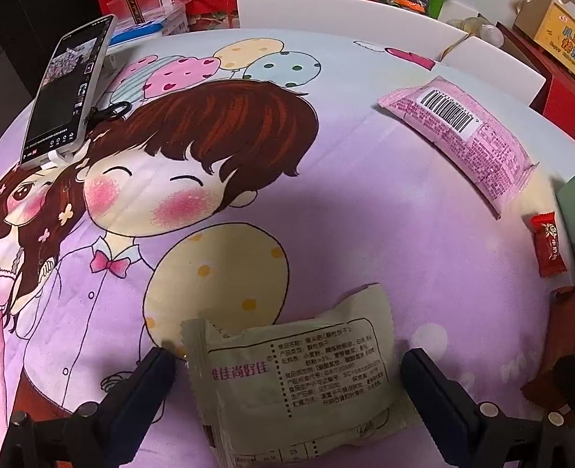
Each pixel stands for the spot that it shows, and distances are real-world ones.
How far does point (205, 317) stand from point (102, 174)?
0.11m

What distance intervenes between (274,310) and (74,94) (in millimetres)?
235

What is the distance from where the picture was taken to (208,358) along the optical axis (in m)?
0.09

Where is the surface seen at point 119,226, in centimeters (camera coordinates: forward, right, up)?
(12.7, -8.7, 0.6)

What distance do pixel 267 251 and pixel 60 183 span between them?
152 millimetres

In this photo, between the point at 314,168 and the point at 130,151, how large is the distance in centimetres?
11.2

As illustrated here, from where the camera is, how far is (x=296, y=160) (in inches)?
5.87

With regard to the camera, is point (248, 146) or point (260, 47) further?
point (260, 47)

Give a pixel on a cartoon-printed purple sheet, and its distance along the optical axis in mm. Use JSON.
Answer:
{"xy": [423, 241], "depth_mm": 129}

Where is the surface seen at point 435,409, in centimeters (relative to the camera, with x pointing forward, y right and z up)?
(6.8, 4.9, -5.5)

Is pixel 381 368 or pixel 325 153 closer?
pixel 381 368

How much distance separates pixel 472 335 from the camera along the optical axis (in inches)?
4.23

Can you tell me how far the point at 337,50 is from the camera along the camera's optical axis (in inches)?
8.41

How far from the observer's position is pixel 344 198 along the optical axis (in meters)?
0.14

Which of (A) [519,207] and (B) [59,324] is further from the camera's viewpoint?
(A) [519,207]

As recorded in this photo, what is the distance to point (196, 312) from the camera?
0.11 meters

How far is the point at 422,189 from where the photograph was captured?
0.472 feet

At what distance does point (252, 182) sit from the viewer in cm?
14.0
